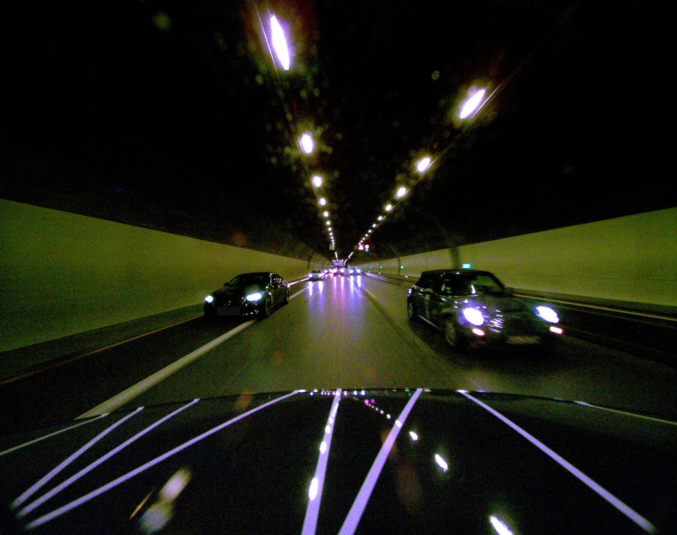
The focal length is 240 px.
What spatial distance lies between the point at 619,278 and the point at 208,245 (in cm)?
1703

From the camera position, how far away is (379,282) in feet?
77.9

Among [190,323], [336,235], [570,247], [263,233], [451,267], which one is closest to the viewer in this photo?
[190,323]

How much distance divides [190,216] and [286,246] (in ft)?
55.3

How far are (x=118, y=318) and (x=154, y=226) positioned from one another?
324 centimetres

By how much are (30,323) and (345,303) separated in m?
8.90

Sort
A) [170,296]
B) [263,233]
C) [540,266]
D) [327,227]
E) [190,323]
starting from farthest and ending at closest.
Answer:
[327,227]
[263,233]
[540,266]
[170,296]
[190,323]

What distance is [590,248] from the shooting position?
9488 millimetres

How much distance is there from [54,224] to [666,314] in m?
15.8

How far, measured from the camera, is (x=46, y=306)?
5.41 meters

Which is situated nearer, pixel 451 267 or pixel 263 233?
pixel 263 233

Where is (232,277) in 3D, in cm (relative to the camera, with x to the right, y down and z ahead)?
(-662, 42, 1469)

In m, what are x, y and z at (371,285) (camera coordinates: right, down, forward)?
(2.80, 1.31, 20.81)

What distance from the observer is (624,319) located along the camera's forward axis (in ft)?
21.0

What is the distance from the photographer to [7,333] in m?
4.70

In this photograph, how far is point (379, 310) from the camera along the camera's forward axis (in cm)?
879

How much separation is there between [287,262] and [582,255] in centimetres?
2592

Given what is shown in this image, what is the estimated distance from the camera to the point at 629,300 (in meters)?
8.12

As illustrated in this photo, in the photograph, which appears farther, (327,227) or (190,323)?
(327,227)

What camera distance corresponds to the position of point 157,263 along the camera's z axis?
8770 millimetres

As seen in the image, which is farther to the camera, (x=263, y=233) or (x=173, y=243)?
(x=263, y=233)

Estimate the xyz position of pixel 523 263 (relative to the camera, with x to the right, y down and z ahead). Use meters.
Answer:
(10.16, -0.35, 13.13)

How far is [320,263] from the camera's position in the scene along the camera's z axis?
7714cm
